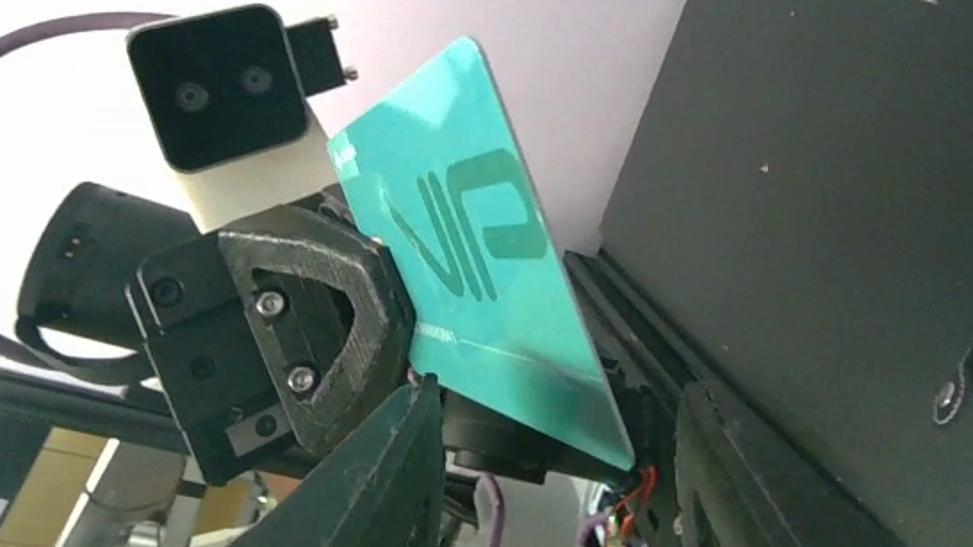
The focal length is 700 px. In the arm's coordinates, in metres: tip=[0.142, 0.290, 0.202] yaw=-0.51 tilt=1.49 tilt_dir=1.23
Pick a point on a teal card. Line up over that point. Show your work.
Teal card: pixel (430, 166)
Spot straight below the gripper: (560, 419)
Error right in the picture ≈ 0.014 m, after correcting for the viewing angle (in raw pixels, the point is left of the landing spot)
Error up in the picture ≈ 0.027 m
Picture right, in the arm's axes = (cos(yaw), sin(yaw)) = (cos(-0.51), sin(-0.51)) = (0.873, -0.488)
Picture up, in the arm's axes = (-sin(yaw), cos(yaw)) = (0.488, 0.873)
Move = error right * picture right + error up * picture up = 0.014 * (0.873, -0.488) + 0.027 * (0.488, 0.873) = (0.025, 0.017) m
Target = tip + move = (0.142, 0.290) + (0.025, 0.017) = (0.167, 0.307) m
Length of the move = sqrt(0.025^2 + 0.017^2) = 0.030 m
Lined up before moving (within 0.02 m)? 0.030 >= 0.02, so no
